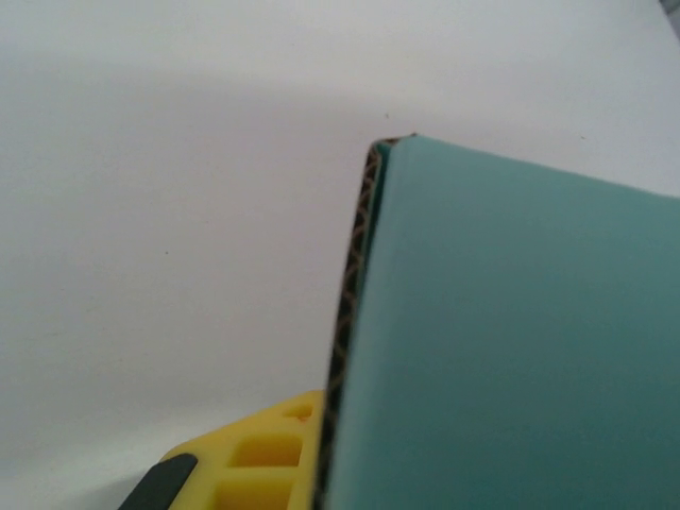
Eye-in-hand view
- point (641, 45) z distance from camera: 18.4 inches
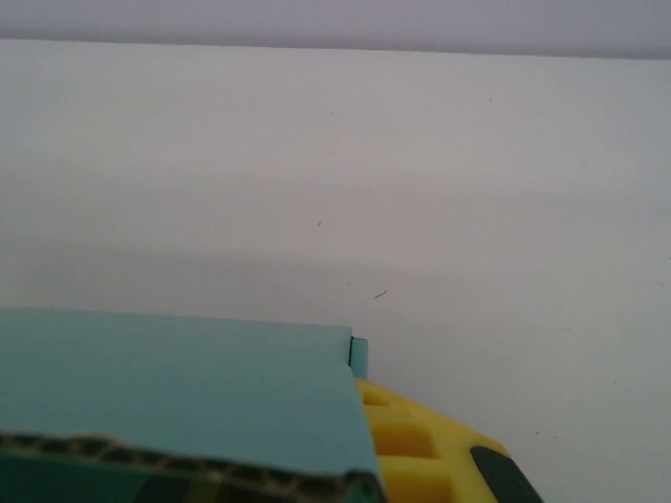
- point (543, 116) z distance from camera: 12.4 inches
